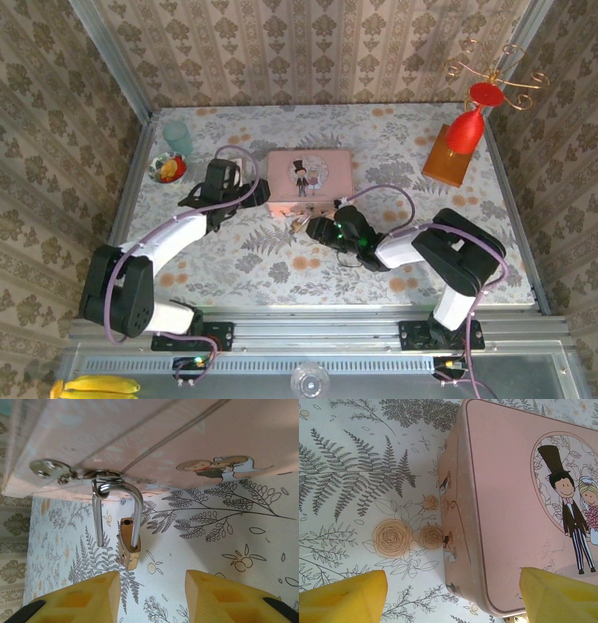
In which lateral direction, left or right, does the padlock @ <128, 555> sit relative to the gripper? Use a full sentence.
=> Aligning the TCP with the padlock @ <128, 555> requires a shift to the left.
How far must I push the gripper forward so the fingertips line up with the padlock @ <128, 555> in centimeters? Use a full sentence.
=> In the pointing direction, the distance still to close between the jaws and the padlock @ <128, 555> is 3.4 centimetres.
